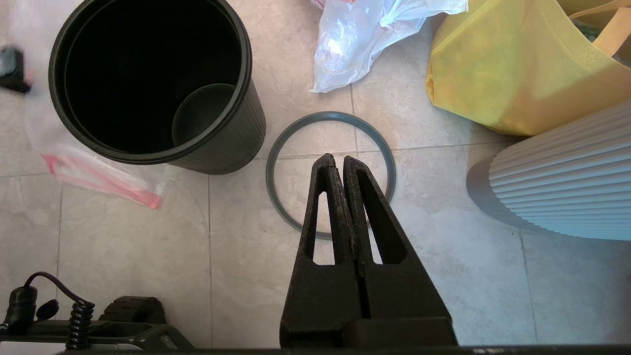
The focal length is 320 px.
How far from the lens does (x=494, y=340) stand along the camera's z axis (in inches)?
23.01

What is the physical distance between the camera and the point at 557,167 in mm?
380

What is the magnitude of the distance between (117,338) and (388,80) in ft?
2.06

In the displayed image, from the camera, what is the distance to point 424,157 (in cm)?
63.5

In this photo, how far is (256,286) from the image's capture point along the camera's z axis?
0.61m

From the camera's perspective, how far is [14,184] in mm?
639

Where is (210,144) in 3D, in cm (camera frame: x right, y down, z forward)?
(-13.9, -4.3, 40.3)

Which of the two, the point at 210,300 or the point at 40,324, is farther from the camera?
the point at 210,300

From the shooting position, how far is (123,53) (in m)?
0.48

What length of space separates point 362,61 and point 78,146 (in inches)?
23.68

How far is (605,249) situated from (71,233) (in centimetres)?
106.1

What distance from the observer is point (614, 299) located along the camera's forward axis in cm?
58.9

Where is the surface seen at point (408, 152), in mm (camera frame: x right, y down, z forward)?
(182, -53, 637)

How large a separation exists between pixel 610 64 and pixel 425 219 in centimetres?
37.3

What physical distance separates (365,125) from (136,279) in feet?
1.81

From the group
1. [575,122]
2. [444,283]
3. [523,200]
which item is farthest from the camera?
[444,283]

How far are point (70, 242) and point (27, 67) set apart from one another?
41.0cm

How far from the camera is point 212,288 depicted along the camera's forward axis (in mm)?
611

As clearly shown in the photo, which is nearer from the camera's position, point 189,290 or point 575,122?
point 575,122

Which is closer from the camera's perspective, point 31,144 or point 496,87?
point 496,87

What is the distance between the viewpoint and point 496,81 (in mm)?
503

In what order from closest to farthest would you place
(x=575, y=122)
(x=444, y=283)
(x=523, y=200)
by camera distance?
(x=575, y=122), (x=523, y=200), (x=444, y=283)

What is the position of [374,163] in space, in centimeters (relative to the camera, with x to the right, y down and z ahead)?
(11.3, -2.9, 63.7)
